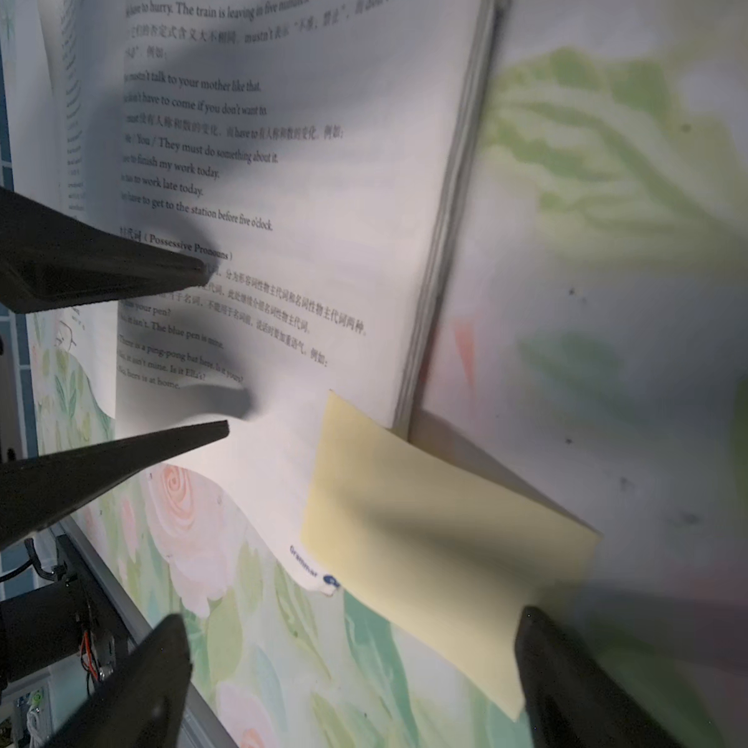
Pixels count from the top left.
Say whether the arm needs to shift left or right to align with the note at column 448, row 527.
Right
Would the gripper still be short of the note at column 448, row 527 after advancing 3.7 cm in the direction it points? Yes or no?
No
Where is the note at column 448, row 527 vertically relative to where my hand is pointing, in the wrist camera image, in cm?
0.8 cm up
